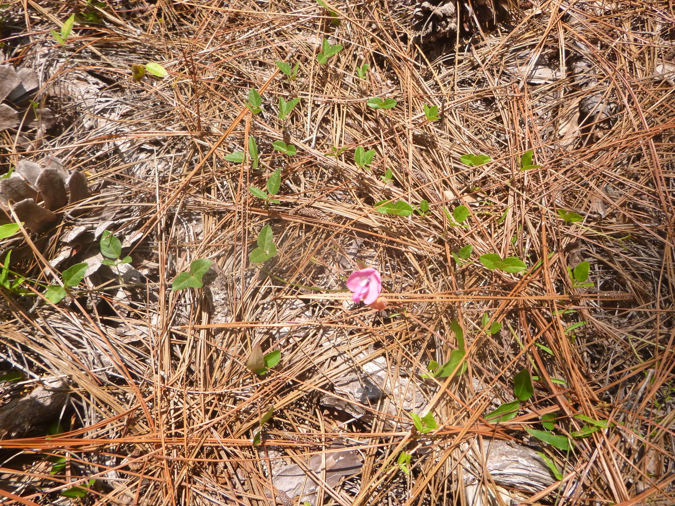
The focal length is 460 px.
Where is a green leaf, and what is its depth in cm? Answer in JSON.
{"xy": [550, 438], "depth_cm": 24.3}
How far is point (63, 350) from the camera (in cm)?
27.1
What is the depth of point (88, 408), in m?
0.265
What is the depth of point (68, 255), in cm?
28.8
